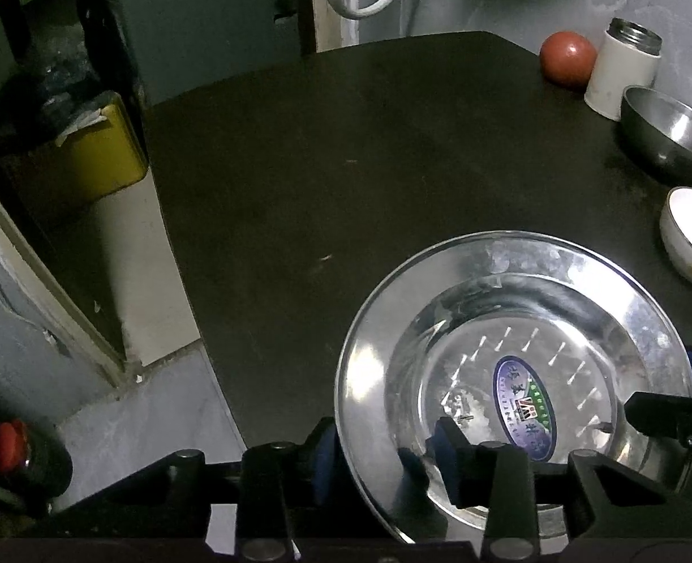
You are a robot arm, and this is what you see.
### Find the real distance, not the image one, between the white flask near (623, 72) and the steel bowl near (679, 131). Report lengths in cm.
8.0 cm

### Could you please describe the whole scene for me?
A dark table fills much of the view, with a shiny metal plate in front and a reddish round object, a white container and bowls along the far right side. Black gripper parts show along the bottom edge. To the left of the table there is a pale floor and a yellow container in a dim area.

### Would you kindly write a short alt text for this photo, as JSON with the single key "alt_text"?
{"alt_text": "A shiny metal plate with an oval sticker near the edge of a dark table, with a round reddish object, a white container and bowls further back."}

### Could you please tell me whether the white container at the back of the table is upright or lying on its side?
The white container is standing upright.

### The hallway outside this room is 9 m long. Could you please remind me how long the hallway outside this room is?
The hallway outside this room is 9 m long.

